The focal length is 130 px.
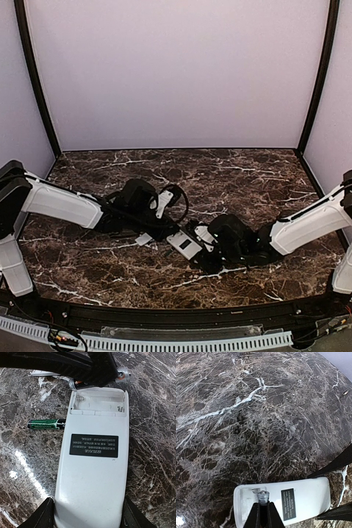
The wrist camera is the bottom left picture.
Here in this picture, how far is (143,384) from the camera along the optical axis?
0.434 ft

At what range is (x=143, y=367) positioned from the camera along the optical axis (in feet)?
0.463

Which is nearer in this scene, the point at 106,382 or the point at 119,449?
the point at 106,382

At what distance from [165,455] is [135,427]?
0.041 metres

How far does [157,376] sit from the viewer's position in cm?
13.6

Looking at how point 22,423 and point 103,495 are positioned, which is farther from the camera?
point 22,423

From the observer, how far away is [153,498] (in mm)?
96

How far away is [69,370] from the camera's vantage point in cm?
6.5

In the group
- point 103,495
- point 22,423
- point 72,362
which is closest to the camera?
point 72,362

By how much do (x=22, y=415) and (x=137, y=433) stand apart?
127 millimetres

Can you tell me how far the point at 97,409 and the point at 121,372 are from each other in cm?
4.6

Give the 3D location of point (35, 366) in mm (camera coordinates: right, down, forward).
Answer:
(-30, -43, 60)

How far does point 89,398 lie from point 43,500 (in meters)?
0.104

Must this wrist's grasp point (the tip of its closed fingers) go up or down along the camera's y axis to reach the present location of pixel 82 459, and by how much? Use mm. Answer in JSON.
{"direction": "up", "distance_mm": 38}

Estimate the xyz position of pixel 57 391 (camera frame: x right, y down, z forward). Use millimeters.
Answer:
(-36, -57, 137)

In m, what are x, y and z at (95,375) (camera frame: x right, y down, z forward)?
(0.005, -0.038, 0.068)

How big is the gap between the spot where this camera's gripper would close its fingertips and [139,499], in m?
0.047

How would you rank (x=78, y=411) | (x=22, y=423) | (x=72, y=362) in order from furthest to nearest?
(x=22, y=423)
(x=78, y=411)
(x=72, y=362)

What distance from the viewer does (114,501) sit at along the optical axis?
0.270 feet

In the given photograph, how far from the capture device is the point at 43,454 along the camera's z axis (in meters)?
0.116

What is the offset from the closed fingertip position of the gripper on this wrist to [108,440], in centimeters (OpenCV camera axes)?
(1.6, -5.2, 0.2)

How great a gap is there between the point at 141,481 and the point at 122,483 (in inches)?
1.13

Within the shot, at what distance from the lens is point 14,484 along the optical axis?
109mm

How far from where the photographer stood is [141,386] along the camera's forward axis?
13.1 centimetres

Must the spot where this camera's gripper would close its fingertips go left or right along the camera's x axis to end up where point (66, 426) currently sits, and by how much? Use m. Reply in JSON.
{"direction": "left", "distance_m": 0.018}

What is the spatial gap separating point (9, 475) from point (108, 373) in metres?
0.129

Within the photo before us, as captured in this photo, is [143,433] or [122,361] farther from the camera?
[122,361]
